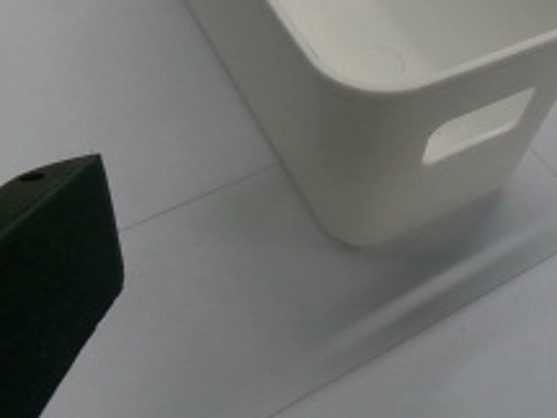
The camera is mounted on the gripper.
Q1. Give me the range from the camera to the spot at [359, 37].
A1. Roughly 0.282 metres.

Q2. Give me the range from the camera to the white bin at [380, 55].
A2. Roughly 0.274 metres.

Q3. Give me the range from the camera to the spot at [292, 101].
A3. Roughly 0.178 metres.

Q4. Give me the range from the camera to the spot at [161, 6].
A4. Roughly 0.306 metres.

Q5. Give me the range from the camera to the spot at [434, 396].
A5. Roughly 0.184 metres.

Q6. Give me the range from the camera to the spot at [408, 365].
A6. Roughly 0.190 metres.

